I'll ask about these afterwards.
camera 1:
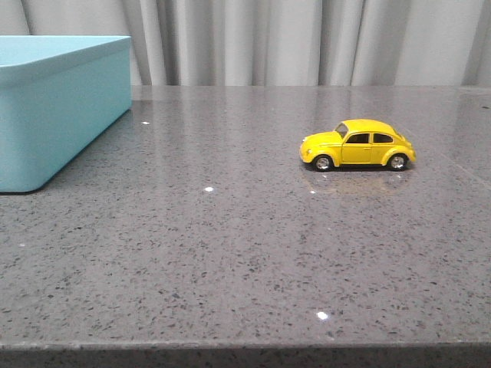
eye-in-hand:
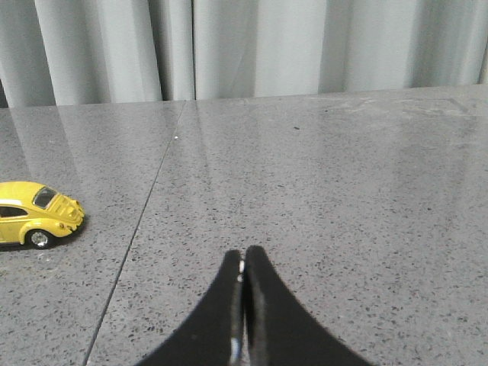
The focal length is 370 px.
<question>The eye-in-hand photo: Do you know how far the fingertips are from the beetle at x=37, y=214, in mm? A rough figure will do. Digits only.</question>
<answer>217</answer>
